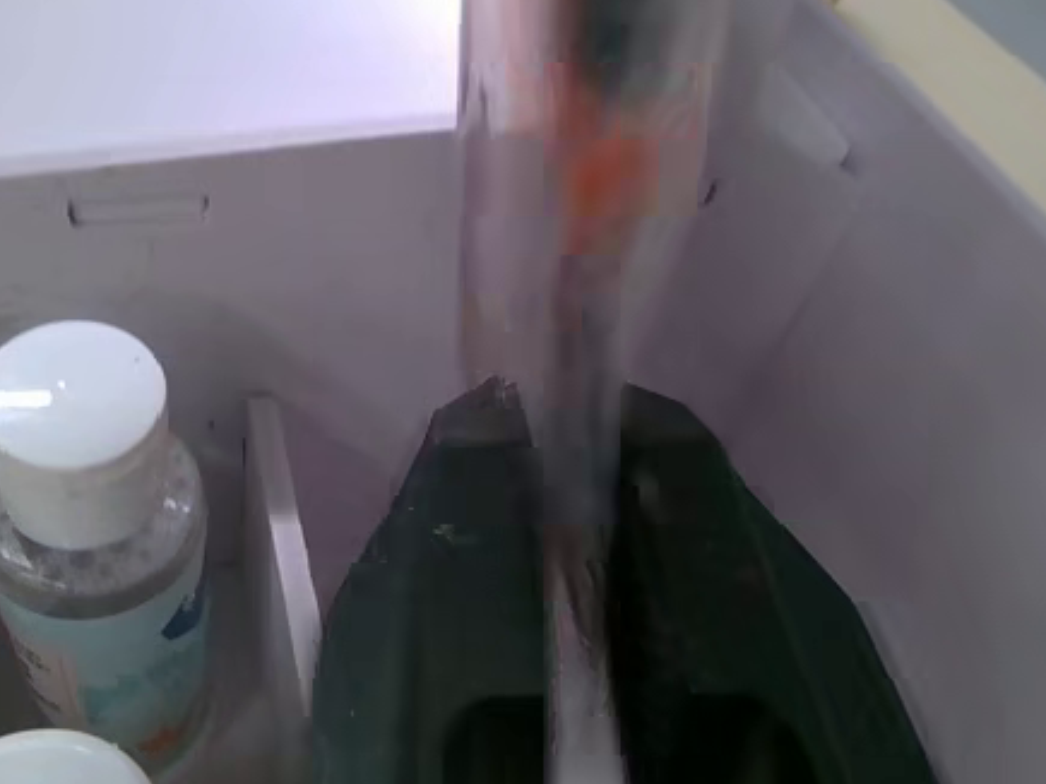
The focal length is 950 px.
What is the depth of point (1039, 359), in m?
0.155
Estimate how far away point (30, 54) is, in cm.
14.3
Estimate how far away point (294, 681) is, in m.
0.144
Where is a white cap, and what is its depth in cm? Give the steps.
Pixel: (68, 393)
Opposite edges: (66, 322), (76, 546)
Apparent span = sqrt((76 - 66)**2 + (546 - 322)**2) = 224 px
True span ~ 2.9 cm
Distance from the camera = focal length * true span / apparent span = 950 * 2.9 / 224 = 12.3 cm
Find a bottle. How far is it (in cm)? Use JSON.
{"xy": [90, 501], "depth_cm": 11.8}
